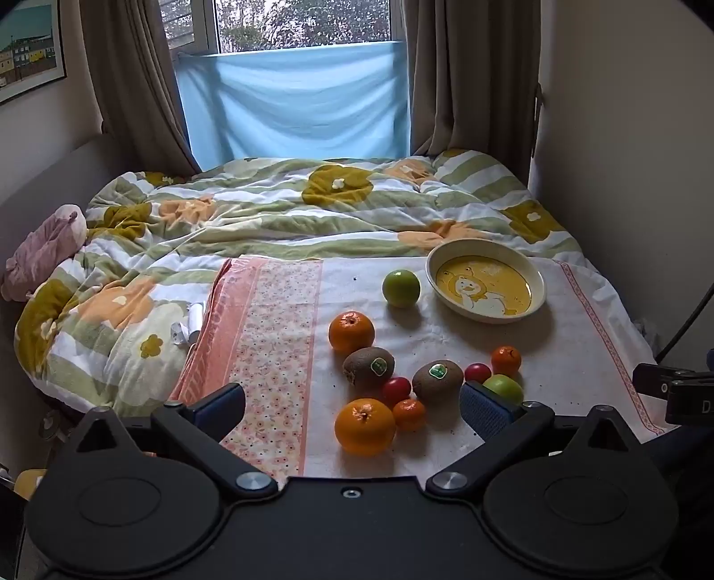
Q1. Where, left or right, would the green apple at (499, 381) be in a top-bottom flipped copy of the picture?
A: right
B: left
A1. A

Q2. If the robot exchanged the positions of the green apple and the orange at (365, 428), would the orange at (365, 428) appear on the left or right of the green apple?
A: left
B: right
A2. B

